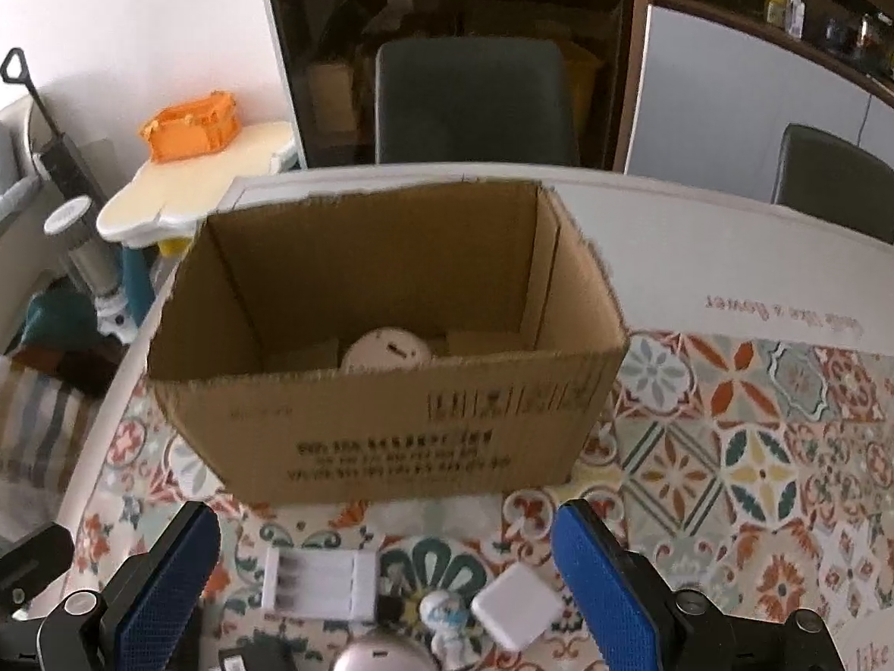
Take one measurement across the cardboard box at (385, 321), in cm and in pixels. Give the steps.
Real size ≈ 19.7 cm
Endpoints: (376, 192), (398, 496)
Size in the image = √((398 - 376)² + (496 - 192)²) = 305 px
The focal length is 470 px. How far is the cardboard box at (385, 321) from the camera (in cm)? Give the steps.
Distance = focal length · real size / size in the image = 470 · 19.7 / 305 = 30.4 cm
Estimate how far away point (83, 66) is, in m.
1.190
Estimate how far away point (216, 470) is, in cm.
27.1
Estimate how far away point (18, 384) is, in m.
0.378
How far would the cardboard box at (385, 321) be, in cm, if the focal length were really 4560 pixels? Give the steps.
Distance = focal length · real size / size in the image = 4560 · 19.7 / 305 = 294.5 cm
